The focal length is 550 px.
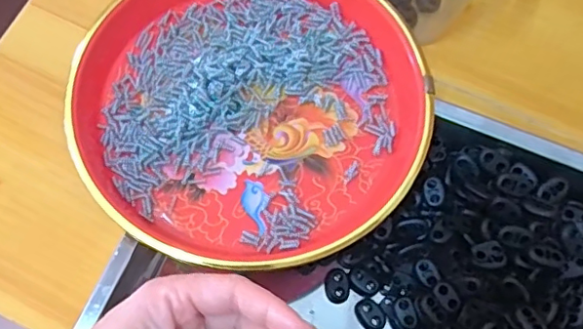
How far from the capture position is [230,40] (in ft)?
1.284

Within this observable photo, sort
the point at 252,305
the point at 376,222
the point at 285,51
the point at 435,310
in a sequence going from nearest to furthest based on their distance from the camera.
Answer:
1. the point at 252,305
2. the point at 376,222
3. the point at 435,310
4. the point at 285,51

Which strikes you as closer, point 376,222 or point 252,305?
point 252,305

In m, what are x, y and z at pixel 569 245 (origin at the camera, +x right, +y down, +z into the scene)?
(0.169, 0.052, 0.362)

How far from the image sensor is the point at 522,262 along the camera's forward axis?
35.7 cm

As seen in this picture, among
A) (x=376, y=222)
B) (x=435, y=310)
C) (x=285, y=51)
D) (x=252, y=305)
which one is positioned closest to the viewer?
(x=252, y=305)

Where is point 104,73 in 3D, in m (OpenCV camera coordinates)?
(-0.130, -0.062, 0.371)

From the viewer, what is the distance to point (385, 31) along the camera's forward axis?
406 mm

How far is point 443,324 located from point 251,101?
18.8cm

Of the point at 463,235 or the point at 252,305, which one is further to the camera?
the point at 463,235

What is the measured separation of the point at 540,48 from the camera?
48.8 centimetres

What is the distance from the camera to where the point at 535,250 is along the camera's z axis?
0.358 metres

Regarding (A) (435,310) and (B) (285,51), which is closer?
(A) (435,310)

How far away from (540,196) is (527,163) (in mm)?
25

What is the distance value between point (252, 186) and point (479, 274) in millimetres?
153

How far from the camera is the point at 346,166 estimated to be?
1.181 feet

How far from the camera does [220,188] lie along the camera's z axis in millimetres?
346

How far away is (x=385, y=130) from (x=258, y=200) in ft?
0.314

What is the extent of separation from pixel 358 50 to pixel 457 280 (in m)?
0.168

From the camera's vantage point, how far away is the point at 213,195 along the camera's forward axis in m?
0.344

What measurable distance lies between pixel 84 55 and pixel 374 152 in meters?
0.199

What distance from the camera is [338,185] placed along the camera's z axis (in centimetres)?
35.4

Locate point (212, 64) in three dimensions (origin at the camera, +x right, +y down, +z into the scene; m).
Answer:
(-0.056, -0.066, 0.376)
